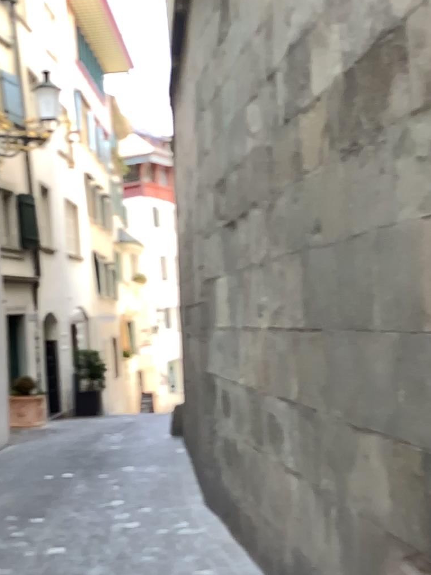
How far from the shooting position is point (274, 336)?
4.53m

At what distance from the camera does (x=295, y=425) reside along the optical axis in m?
4.21

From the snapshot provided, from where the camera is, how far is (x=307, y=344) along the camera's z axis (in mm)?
3955

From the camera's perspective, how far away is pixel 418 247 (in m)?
2.75

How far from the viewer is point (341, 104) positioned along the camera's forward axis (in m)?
3.42

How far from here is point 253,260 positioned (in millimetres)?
4920

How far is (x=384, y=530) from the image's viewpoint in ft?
10.2

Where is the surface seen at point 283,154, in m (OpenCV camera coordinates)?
(0.32, -0.63, 4.26)

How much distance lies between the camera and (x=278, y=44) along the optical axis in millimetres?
4265

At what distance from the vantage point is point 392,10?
9.40 feet
